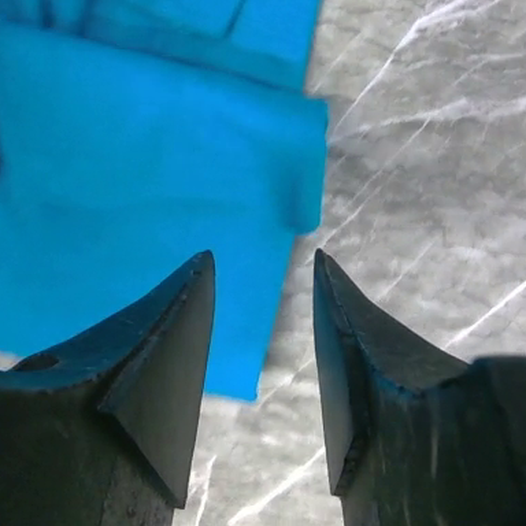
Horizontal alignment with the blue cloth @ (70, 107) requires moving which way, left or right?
left
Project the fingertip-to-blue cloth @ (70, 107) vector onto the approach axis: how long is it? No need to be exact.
6 cm
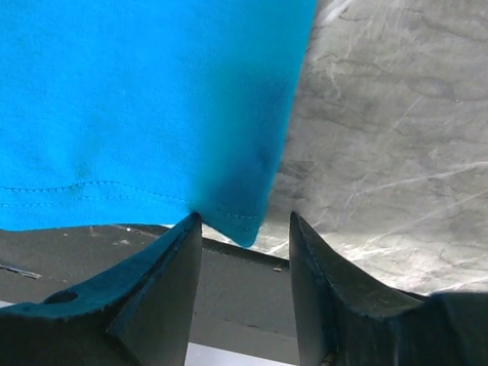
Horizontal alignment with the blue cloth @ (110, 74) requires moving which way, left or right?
left
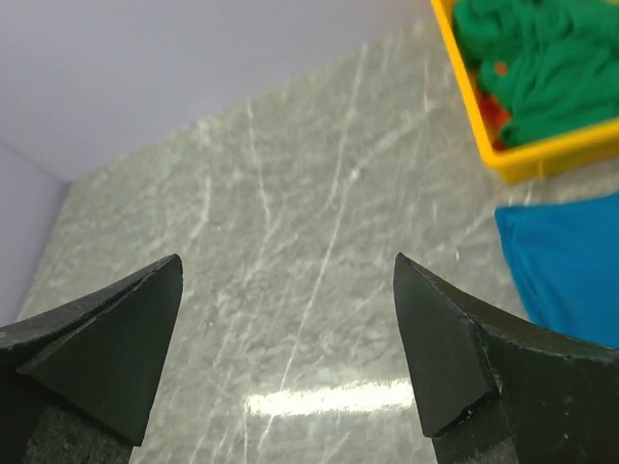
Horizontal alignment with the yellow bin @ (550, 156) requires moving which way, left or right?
right
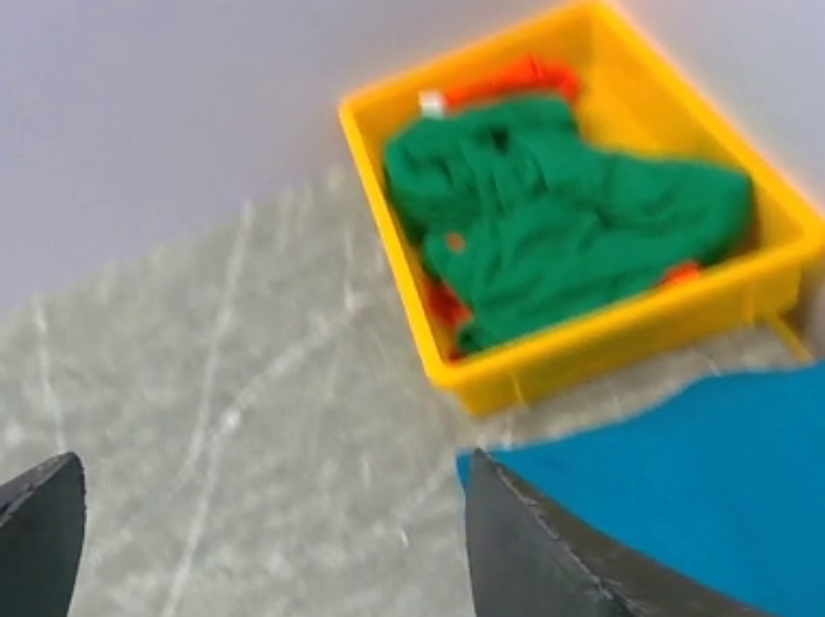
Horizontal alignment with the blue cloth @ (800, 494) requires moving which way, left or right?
right
